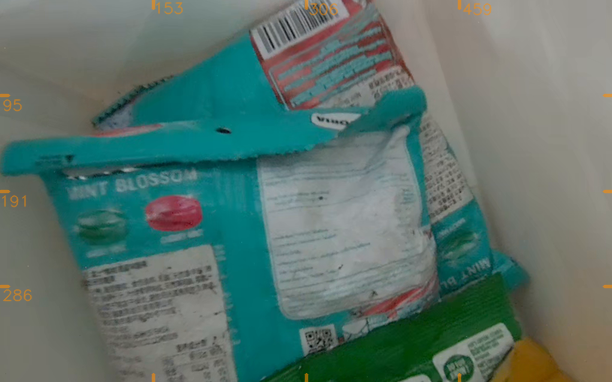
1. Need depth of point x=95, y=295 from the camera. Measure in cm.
14.4
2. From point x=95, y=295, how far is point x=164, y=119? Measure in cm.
6.3
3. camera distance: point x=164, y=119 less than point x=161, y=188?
No
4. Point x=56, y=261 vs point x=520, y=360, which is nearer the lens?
point x=520, y=360
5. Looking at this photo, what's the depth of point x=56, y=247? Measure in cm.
15.1
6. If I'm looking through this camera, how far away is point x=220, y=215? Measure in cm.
13.7
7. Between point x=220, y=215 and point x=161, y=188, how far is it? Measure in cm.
2.0
